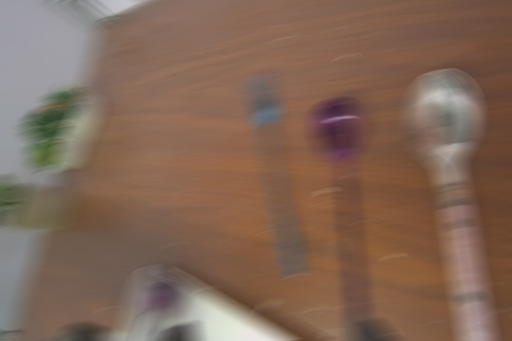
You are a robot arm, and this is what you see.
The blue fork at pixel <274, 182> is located 19.2 cm from the end effector's fingertips.
